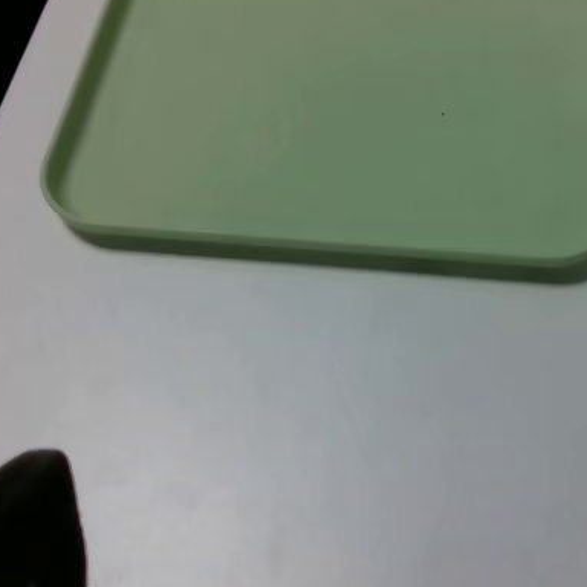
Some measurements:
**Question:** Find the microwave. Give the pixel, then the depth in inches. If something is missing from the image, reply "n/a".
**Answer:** n/a

